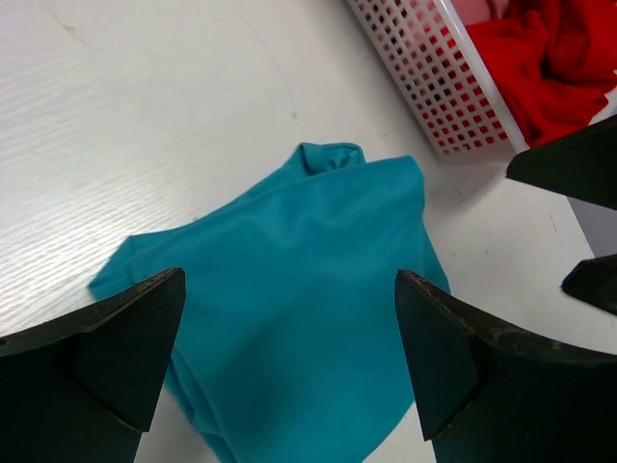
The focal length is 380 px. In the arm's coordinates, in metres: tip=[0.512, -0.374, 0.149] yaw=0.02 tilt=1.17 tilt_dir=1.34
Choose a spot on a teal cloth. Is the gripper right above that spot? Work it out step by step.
Teal cloth: pixel (287, 370)
Where the gripper would land: (218, 291)
Error right in the picture ≈ 0.051 m
Error up in the picture ≈ -0.049 m
Picture right, in the arm's axes = (cos(yaw), sin(yaw)) = (cos(0.02), sin(0.02)) = (1.000, 0.020)
Picture up, in the arm's axes = (-sin(yaw), cos(yaw)) = (-0.020, 1.000)
Move = error right × picture right + error up × picture up = 0.051 × (1.000, 0.020) + (-0.049) × (-0.020, 1.000) = (0.052, -0.048) m
Goal = tip + move = (0.512, -0.374) + (0.052, -0.048) = (0.564, -0.422) m
Length of the move = √(0.052² + (-0.048)²) = 0.071 m
Lined up (within 0.02 m)? 0.071 ≥ 0.02, so no
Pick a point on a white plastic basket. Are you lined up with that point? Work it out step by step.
White plastic basket: pixel (420, 39)
Where the gripper would land: (218, 291)
Error right in the picture ≈ 0.147 m
Error up in the picture ≈ 0.208 m
Picture right, in the arm's axes = (cos(yaw), sin(yaw)) = (cos(0.02), sin(0.02)) = (1.000, 0.020)
Picture up, in the arm's axes = (-sin(yaw), cos(yaw)) = (-0.020, 1.000)
Move = error right × picture right + error up × picture up = 0.147 × (1.000, 0.020) + 0.208 × (-0.020, 1.000) = (0.143, 0.211) m
Goal = tip + move = (0.512, -0.374) + (0.143, 0.211) = (0.655, -0.163) m
Length of the move = √(0.143² + 0.211²) = 0.255 m
Lined up (within 0.02 m)? 0.255 ≥ 0.02, so no
